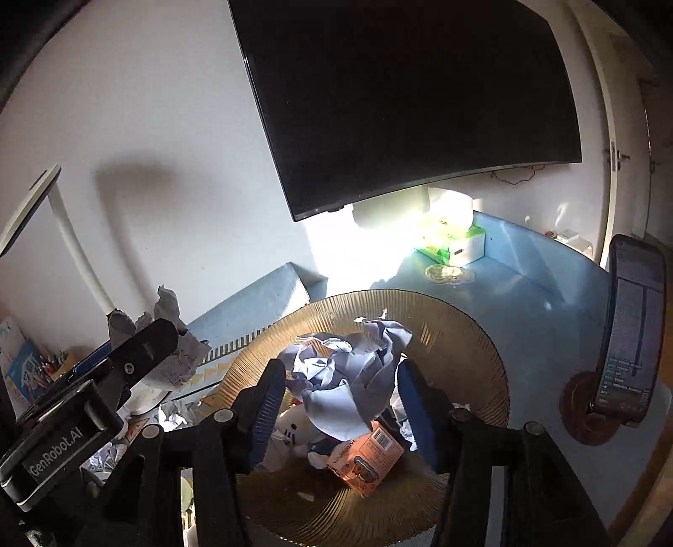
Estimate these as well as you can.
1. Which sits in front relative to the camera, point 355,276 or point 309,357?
Point 309,357.
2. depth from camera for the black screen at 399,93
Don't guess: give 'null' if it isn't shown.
28.7 cm.
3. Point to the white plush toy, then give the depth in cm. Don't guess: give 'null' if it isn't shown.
290,429, 21.5 cm
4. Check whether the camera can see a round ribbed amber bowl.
Yep.
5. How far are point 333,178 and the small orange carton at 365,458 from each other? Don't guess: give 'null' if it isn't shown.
33.0 cm.
